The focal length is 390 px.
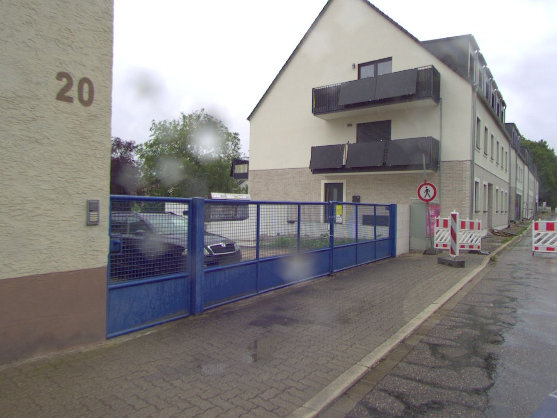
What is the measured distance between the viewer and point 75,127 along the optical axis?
3.62 metres

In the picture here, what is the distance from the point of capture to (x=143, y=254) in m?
4.40

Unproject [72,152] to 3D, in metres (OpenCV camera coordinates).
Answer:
(-1.99, -0.52, 3.60)

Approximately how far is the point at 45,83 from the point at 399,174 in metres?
17.1

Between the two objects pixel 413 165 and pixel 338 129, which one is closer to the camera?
pixel 413 165

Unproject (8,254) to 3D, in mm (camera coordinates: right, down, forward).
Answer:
(-2300, 373, 3144)

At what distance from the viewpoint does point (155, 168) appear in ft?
139

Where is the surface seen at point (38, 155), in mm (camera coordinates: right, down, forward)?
(-2166, -466, 3350)

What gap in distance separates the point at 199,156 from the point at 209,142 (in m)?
3.54

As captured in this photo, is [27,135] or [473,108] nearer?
[27,135]

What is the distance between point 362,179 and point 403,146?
306 cm

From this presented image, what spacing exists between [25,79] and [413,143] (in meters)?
15.8

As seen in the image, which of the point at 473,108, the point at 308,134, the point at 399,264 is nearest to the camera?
the point at 399,264

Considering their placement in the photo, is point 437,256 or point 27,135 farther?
point 437,256

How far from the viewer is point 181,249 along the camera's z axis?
15.9 feet

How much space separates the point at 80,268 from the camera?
33.0 ft

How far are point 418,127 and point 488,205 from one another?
20.9 feet

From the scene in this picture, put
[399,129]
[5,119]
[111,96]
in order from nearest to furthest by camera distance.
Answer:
1. [5,119]
2. [111,96]
3. [399,129]

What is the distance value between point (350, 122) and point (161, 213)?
55.2 ft

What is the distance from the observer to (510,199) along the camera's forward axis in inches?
1156

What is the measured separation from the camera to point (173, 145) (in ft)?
144

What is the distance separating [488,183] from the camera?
830 inches

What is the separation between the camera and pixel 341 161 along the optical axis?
18.6 m
